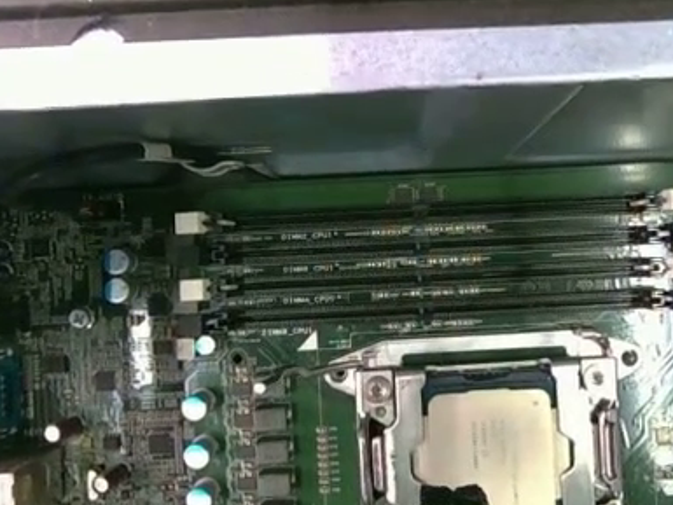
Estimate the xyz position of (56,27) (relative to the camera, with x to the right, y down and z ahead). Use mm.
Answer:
(-30, -25, 78)

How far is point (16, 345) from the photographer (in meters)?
0.233

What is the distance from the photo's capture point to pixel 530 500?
8.26 inches

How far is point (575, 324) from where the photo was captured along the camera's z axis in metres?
0.215

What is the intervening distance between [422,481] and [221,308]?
8.2 cm

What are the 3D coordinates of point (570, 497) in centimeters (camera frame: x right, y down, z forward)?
(7.3, 7.7, 21.0)

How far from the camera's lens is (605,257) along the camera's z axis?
213 millimetres

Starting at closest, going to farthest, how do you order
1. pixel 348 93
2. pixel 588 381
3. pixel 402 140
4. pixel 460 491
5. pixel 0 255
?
pixel 348 93 < pixel 460 491 < pixel 402 140 < pixel 588 381 < pixel 0 255

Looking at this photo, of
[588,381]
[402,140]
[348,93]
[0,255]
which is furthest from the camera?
[0,255]

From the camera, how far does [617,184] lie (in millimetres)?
214

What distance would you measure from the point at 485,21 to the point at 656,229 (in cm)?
15.7

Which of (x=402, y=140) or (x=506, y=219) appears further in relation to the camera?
(x=506, y=219)

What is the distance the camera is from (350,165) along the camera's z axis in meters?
0.208

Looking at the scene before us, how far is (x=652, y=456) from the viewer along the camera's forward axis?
0.703 feet

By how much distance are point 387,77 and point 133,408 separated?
0.602 ft

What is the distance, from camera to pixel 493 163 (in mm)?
209

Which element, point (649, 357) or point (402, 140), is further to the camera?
point (649, 357)

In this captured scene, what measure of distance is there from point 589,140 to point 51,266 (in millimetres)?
171

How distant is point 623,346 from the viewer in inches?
8.45

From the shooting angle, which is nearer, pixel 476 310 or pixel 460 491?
pixel 460 491

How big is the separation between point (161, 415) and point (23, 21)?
17.0 cm

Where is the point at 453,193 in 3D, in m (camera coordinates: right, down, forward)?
(0.038, -0.019, 0.220)

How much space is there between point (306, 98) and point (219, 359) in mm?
161
